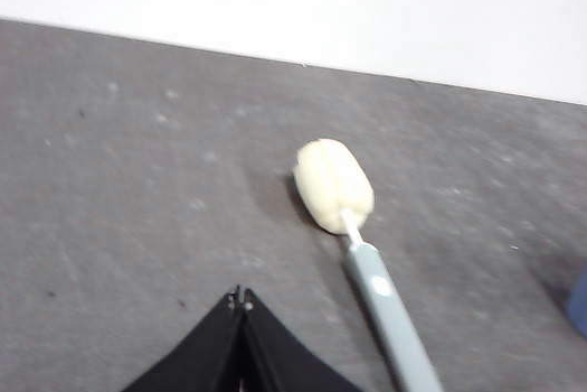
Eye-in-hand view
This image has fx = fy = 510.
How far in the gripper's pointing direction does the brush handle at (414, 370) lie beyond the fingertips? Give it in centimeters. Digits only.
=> 11.1
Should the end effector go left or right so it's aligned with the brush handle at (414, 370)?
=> right
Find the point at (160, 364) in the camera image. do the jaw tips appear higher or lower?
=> higher
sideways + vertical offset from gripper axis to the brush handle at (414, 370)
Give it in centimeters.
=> right: 9.4 and down: 10.8
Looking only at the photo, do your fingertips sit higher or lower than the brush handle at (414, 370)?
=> higher
